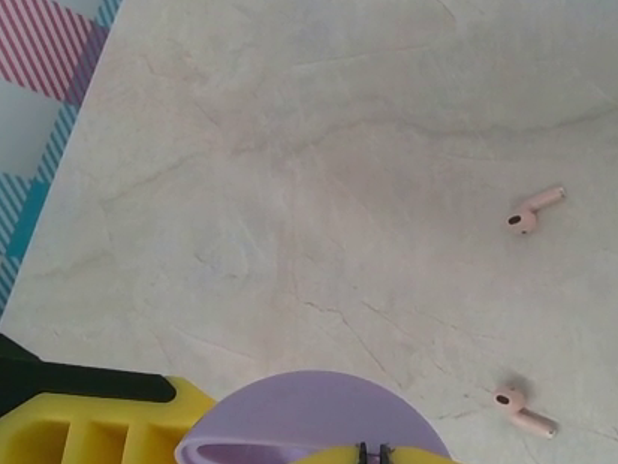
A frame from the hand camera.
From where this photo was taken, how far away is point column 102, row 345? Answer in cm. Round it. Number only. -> 49
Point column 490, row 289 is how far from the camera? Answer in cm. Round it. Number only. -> 29
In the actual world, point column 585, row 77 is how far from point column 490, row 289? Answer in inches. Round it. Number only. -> 5
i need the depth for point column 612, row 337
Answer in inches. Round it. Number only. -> 10
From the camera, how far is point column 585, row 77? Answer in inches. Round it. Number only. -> 11
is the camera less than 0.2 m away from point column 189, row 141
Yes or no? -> no
